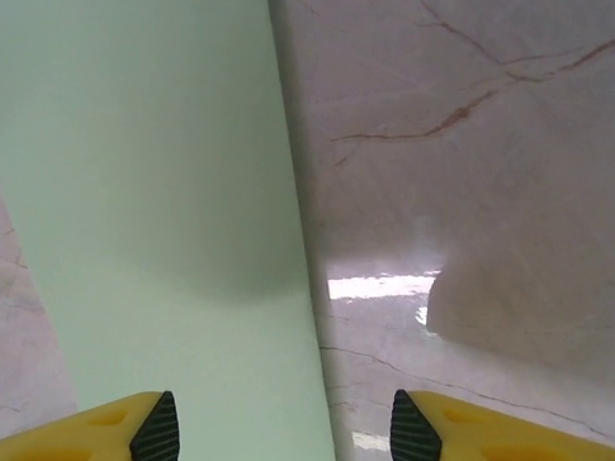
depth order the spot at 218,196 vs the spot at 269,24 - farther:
spot at 218,196
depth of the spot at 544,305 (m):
0.095
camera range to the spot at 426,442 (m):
0.074
